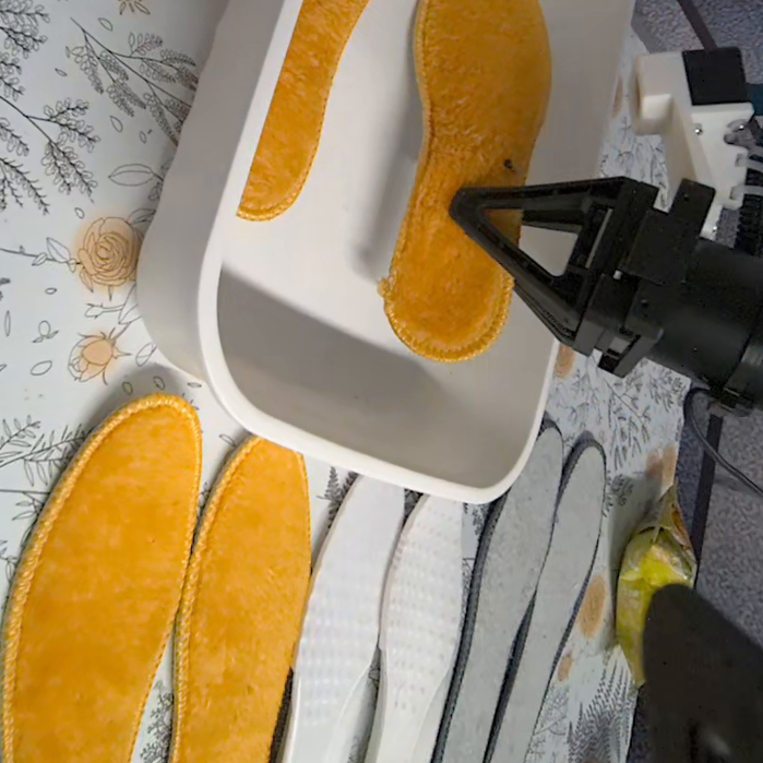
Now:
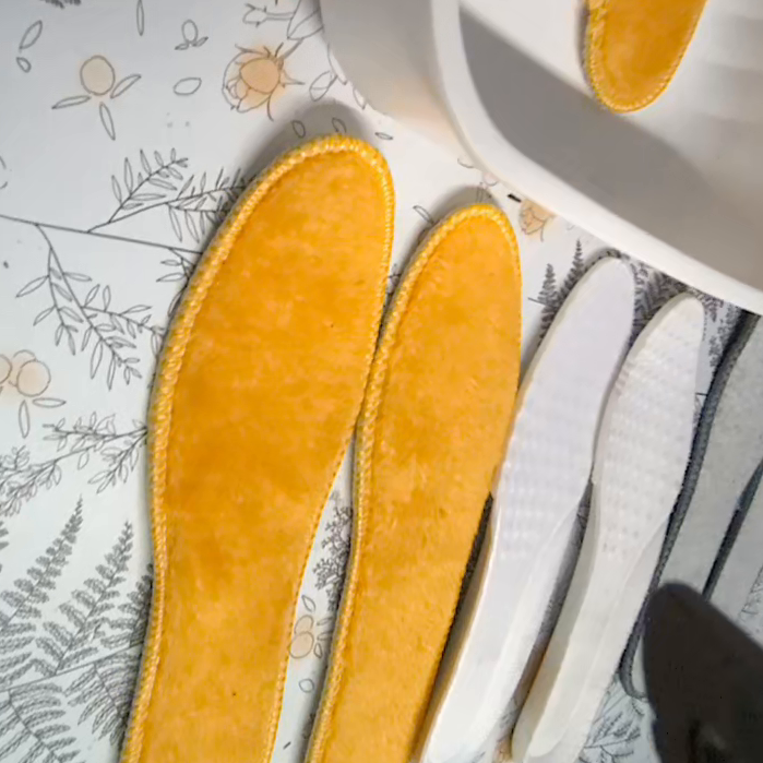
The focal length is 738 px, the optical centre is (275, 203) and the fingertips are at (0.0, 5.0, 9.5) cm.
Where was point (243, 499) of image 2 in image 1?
[79, 697]
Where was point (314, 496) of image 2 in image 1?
[140, 687]
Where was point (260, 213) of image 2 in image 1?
[95, 459]
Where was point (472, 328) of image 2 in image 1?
[268, 528]
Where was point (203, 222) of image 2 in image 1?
[51, 468]
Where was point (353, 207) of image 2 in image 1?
[168, 446]
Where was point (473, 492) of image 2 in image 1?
[275, 669]
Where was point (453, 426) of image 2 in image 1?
[256, 612]
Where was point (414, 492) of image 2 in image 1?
[225, 674]
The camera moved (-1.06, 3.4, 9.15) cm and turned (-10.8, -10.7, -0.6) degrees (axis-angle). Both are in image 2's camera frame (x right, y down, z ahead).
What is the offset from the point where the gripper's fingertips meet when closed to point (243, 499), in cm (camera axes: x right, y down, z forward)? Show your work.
Match in image 1: (79, 697)
Lens distortion: small, but non-square pixels can throw off triangulation
Estimated depth: about 23.3 cm
Right of the camera: about -1.0 cm
Down from the camera: about 8.8 cm
Offset = (right, down, depth) - fingertips = (-1.0, 8.8, 23.3) - (0.0, 5.0, 9.5) = (-1.0, 3.8, 13.8) cm
If I closed now, would that point be between the fingertips? no
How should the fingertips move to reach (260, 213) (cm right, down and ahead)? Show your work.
Match in image 1: (95, 459)
Lens distortion: small, but non-square pixels can throw off triangulation
Estimated depth: about 21.7 cm
Right of the camera = (x - centre x) * depth / focal length = (260 - 275) * 21.7 / 738 = -0.4 cm
Down from the camera = (y - centre y) * depth / focal length = (213 - 203) * 21.7 / 738 = 0.3 cm
Offset = (right, down, depth) - fingertips = (-0.4, 0.3, 21.7) - (0.0, 5.0, 9.5) = (-0.4, -4.7, 12.2) cm
If I closed now, would that point be between the fingertips? no
